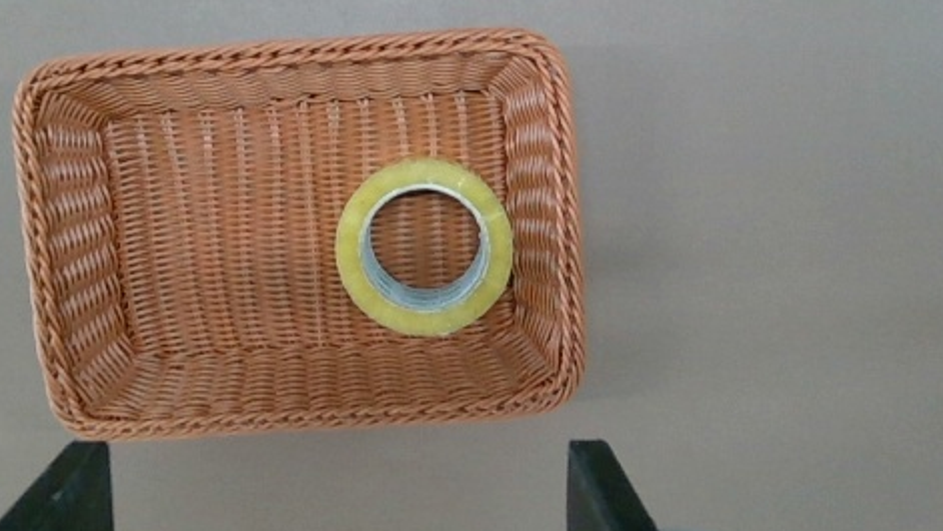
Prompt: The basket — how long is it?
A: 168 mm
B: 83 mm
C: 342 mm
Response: C

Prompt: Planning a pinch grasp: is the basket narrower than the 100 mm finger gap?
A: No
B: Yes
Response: A

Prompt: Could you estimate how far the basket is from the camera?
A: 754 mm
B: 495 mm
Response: B

